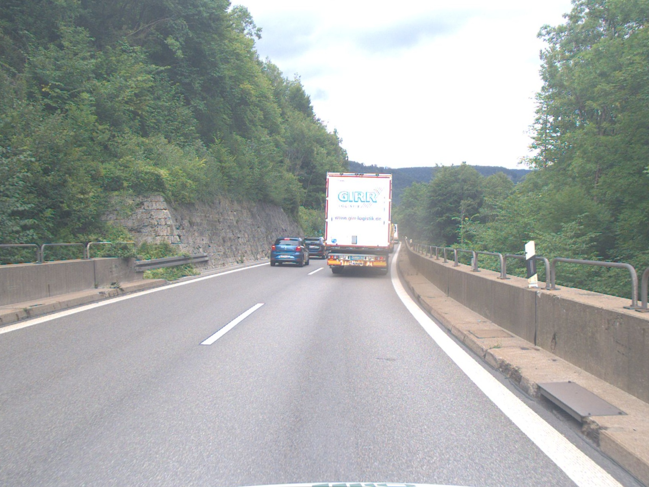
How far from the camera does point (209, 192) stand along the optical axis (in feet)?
110

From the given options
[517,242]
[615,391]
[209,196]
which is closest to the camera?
[615,391]

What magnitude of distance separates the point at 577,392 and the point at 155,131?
2879 cm

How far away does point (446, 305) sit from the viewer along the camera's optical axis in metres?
14.2

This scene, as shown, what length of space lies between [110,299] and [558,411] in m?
12.3

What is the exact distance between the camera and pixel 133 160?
26525 millimetres

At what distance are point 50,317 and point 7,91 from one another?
44.2 ft

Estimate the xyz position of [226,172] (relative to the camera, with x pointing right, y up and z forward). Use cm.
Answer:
(-567, 388, 3794)

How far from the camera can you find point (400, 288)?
20.9 metres

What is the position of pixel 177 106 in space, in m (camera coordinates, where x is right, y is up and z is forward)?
(-7.69, 6.85, 34.39)

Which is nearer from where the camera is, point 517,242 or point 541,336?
point 541,336

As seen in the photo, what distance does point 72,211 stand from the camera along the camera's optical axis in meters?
22.7

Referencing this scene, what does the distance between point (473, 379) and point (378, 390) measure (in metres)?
1.25

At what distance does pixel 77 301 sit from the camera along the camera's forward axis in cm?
1384

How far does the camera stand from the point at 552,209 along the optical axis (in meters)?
33.9

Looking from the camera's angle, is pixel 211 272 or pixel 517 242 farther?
pixel 517 242

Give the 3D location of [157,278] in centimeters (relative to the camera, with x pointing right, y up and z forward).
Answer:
(-575, -114, 2257)

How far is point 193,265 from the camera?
86.4ft

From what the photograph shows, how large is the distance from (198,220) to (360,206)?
8.99 meters

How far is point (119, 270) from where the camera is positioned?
18342mm

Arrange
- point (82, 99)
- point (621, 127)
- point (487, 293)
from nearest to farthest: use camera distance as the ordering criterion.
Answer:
1. point (487, 293)
2. point (82, 99)
3. point (621, 127)

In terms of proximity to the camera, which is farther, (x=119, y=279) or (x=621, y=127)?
(x=621, y=127)

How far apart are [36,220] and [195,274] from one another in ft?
19.9
